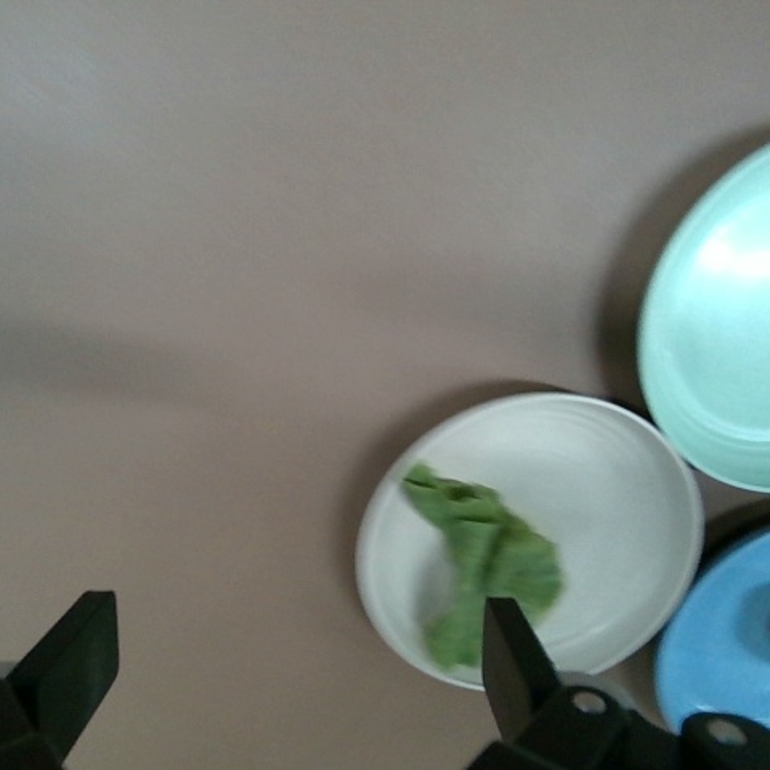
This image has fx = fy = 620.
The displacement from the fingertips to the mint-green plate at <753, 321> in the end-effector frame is 23.6 cm right, 8.5 cm up and 18.2 cm forward.
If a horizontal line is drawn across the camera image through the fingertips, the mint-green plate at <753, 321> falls above it.
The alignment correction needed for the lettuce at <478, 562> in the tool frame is 9.0 cm right and 5.3 cm down.
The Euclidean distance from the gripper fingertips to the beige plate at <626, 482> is 26.5 cm.
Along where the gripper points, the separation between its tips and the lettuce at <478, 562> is 19.1 cm.
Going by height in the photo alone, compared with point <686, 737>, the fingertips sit higher.
